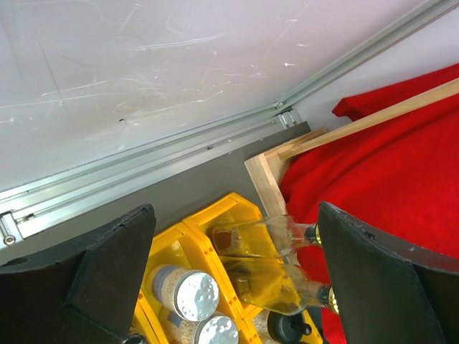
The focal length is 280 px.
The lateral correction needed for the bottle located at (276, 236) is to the right.
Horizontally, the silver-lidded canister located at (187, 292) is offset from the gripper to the left.
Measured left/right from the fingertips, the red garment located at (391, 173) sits twenty-four centimetres right.
